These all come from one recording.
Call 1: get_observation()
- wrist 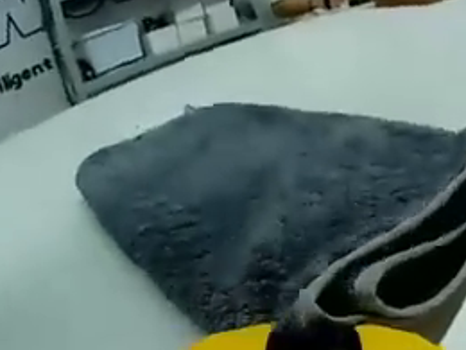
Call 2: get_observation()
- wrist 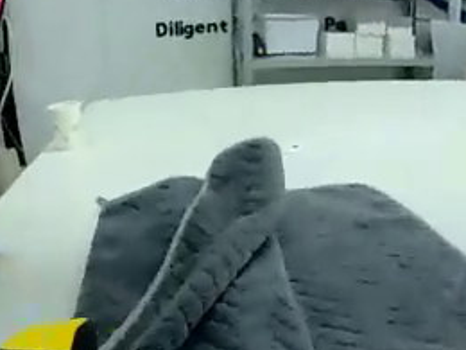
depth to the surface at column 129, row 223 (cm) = 38.8
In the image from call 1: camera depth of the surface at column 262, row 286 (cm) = 16.2
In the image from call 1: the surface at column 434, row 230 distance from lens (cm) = 14.5
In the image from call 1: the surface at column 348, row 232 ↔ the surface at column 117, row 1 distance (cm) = 288.7
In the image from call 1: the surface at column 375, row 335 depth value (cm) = 9.2
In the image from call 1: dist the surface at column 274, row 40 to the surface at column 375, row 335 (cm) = 108.1
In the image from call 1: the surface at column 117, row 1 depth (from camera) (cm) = 255.7
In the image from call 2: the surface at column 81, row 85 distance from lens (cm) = 259.7
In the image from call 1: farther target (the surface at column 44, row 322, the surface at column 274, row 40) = surface at column 274, row 40
